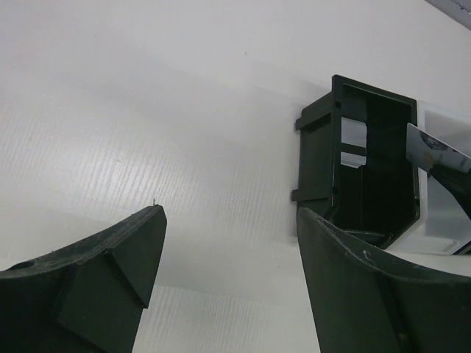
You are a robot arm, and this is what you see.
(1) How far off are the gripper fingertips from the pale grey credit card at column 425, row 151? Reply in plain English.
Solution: I estimate 20.7cm.
